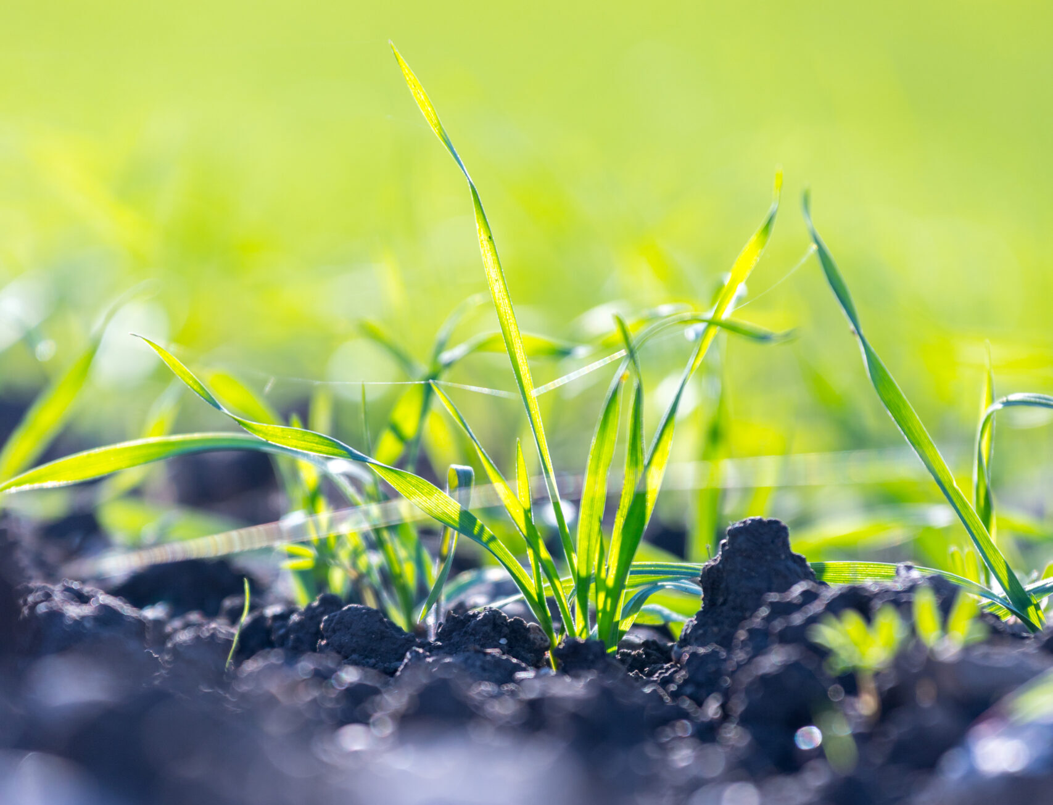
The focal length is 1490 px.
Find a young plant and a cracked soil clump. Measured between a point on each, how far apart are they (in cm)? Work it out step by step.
Young plant: pixel (640, 458), depth ≈ 33.1 cm
Cracked soil clump: pixel (743, 578), depth ≈ 32.0 cm
Offset across the image ≈ 3.3 cm
Depth offset = 33.1 − 32.0 = 1.1 cm
Straight-line distance = √(offset across the image² + depth offset²) = √(3.3² + 1.1²) = 3.5 cm
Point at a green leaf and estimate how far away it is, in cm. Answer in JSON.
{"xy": [501, 306], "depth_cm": 32.6}
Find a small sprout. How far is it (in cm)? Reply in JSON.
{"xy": [859, 639], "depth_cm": 27.9}
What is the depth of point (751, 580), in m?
0.319
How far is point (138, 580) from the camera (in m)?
0.412
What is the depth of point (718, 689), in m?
0.300
